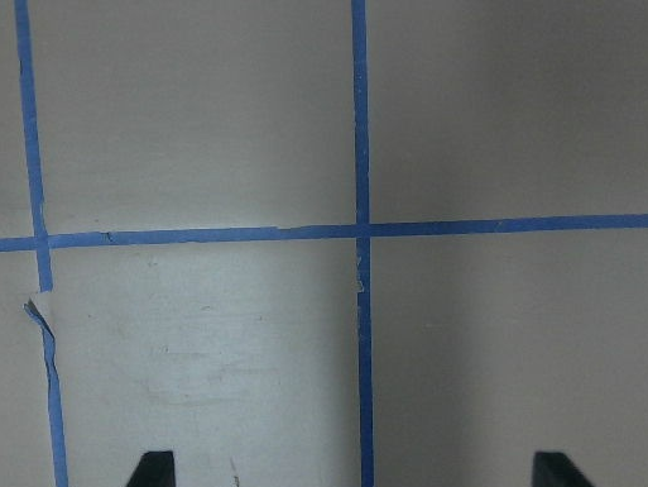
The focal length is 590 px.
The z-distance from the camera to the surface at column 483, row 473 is 462 millimeters.
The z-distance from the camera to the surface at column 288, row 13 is 421 millimeters.
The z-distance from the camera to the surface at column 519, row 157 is 437 millimeters.
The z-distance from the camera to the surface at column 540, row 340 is 452 millimeters.
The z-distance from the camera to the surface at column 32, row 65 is 419 millimeters.
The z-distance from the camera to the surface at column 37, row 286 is 437 millimeters.
